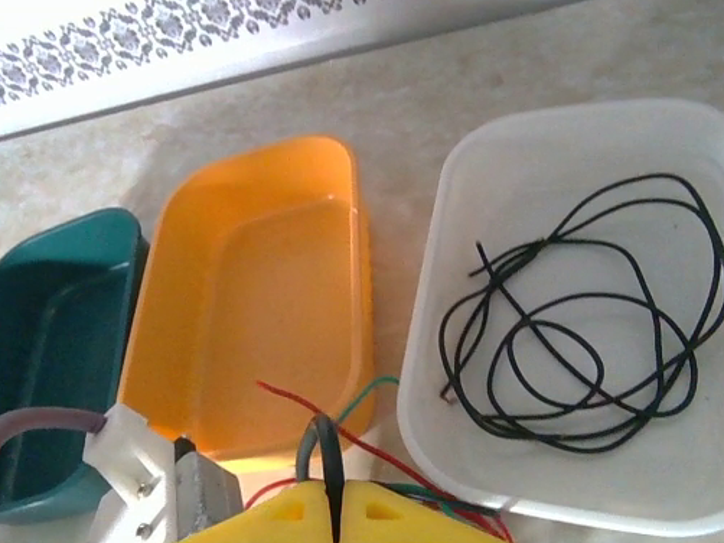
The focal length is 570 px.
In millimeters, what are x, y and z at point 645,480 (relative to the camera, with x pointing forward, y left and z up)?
(289, -143, -105)

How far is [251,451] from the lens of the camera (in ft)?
0.995

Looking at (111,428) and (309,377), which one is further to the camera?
(309,377)

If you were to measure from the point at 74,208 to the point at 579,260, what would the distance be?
1.684 ft

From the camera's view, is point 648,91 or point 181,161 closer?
point 648,91

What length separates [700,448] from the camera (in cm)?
28.9

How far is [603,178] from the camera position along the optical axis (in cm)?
38.4

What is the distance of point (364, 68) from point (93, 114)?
1.247ft

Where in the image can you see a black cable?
(587, 322)

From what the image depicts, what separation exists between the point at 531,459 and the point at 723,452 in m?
0.091

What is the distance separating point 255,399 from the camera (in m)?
0.388

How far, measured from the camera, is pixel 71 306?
19.99 inches

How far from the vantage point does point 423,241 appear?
0.424 metres

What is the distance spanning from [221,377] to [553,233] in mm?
252

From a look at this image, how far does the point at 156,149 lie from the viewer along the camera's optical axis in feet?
2.020

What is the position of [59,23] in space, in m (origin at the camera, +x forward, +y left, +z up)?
(0.626, 0.340, 0.278)

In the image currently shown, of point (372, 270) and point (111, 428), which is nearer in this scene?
point (111, 428)

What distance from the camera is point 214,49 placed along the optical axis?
0.632 m
